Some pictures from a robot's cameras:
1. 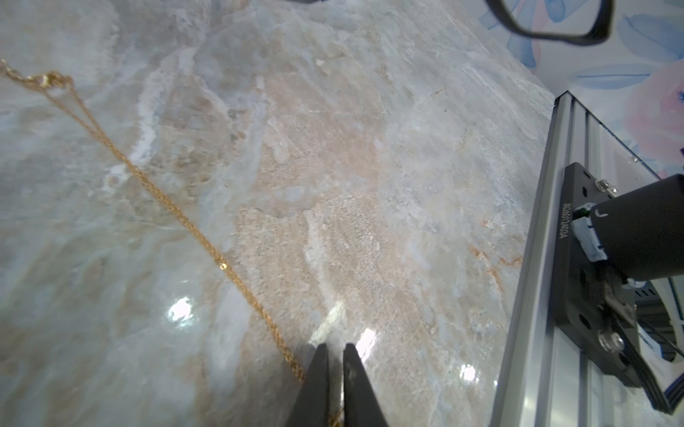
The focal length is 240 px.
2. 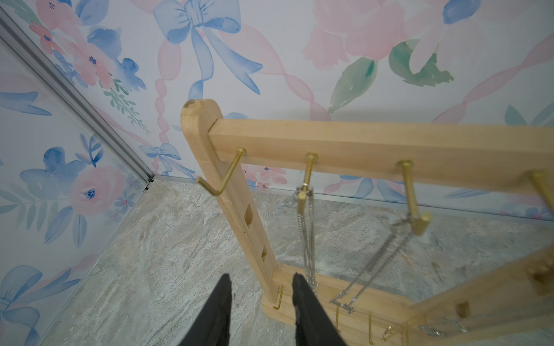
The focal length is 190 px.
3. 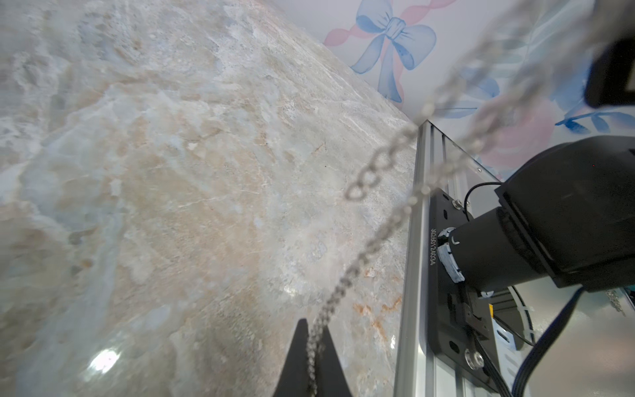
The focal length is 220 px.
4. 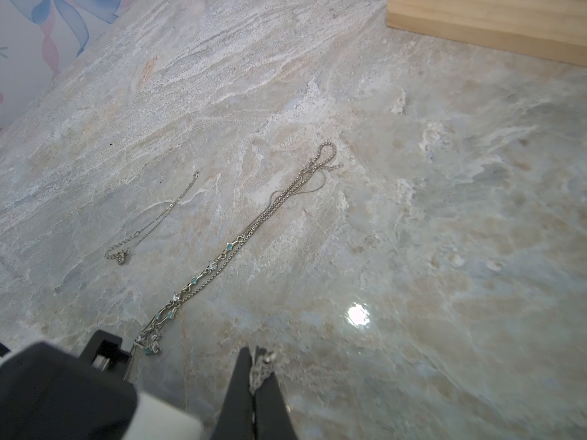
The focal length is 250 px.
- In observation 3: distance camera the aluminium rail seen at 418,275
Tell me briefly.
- Somewhere near 211 mm.
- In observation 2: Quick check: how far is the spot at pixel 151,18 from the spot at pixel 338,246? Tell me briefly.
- Around 505 mm, point to point.
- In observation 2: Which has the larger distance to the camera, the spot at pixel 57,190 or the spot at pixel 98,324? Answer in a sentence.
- The spot at pixel 57,190 is the more distant one.
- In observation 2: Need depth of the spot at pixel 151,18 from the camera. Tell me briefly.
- Looks like 302 mm.
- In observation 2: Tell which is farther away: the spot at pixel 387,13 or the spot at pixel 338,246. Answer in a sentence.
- I'd go with the spot at pixel 338,246.
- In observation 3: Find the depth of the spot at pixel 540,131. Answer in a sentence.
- Its depth is about 391 mm.
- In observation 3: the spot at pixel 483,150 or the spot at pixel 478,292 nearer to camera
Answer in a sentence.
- The spot at pixel 478,292 is closest.
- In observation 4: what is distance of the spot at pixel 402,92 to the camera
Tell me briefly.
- Around 222 mm.
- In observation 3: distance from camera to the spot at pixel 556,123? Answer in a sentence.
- It's roughly 375 mm from the lens.
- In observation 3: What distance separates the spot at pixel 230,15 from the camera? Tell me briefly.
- Roughly 286 mm from the viewpoint.
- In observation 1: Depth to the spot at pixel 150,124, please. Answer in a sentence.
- I'd say 111 mm.
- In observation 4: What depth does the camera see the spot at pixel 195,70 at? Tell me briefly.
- 293 mm or so.
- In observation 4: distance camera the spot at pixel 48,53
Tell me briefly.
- Somewhere near 398 mm.
